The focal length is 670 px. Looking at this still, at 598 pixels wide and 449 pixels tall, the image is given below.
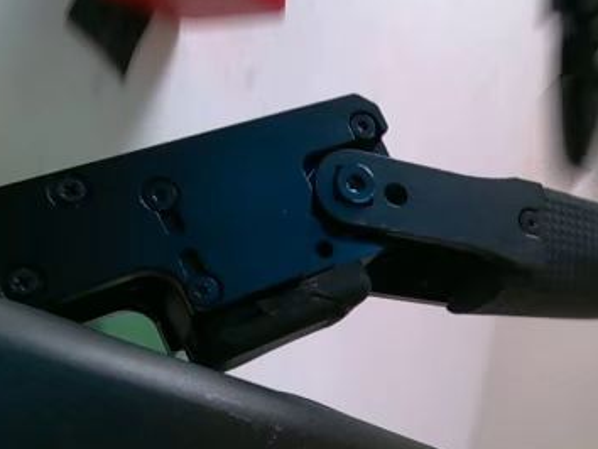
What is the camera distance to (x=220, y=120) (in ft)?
1.042

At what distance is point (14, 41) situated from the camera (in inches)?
8.93

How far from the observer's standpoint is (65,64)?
0.799ft

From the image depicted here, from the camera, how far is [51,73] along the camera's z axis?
239 mm

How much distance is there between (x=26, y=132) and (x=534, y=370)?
564 millimetres

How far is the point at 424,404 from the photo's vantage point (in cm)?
55.6

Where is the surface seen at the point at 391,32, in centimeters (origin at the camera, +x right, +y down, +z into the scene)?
(6.6, -13.4, 47.5)

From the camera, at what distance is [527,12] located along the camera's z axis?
0.753 metres

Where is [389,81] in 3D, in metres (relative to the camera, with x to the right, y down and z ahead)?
(0.065, -0.100, 0.477)

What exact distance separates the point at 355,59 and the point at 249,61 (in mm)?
119

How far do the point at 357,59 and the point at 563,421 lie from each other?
1.368 ft

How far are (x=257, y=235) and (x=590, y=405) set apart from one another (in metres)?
0.628

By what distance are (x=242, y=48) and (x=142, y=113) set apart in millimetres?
75

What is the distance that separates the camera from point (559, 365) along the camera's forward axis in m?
0.641

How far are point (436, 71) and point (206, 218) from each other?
0.491 metres

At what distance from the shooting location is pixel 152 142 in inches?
11.03

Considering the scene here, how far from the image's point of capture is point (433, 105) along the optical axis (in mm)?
547

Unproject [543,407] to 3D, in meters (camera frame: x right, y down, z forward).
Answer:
(0.247, 0.185, 0.634)
